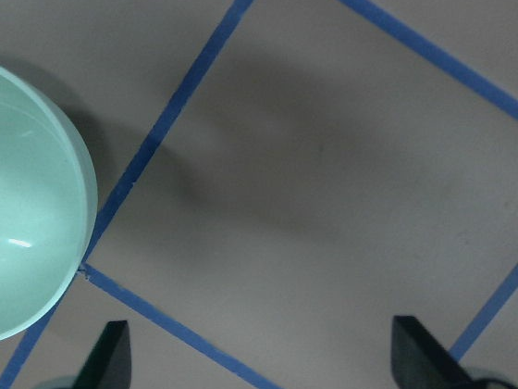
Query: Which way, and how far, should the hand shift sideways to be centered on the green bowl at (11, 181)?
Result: 14.4 cm left
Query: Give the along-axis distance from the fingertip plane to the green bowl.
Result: 10.8 cm
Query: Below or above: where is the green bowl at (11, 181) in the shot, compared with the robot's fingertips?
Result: above
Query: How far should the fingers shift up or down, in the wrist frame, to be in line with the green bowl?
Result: 4.1 cm up
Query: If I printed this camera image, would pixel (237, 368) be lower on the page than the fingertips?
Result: yes
